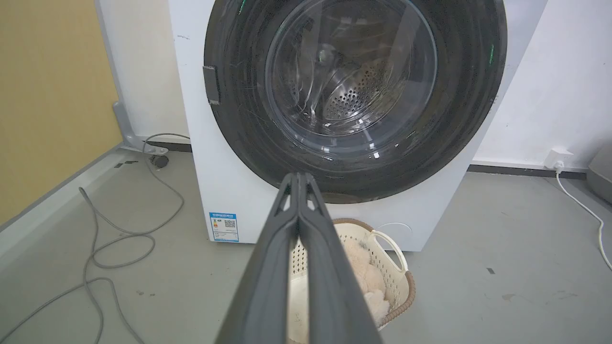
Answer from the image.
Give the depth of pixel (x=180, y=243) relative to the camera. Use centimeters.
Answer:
It's 68.4 centimeters away.
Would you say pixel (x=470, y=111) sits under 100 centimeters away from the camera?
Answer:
yes
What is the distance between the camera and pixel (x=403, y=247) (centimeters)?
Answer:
About 67.4 centimeters.
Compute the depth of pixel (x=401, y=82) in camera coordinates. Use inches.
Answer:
Maybe 18.1 inches.
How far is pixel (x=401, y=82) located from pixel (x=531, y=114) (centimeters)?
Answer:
I'd say 98.3 centimeters.
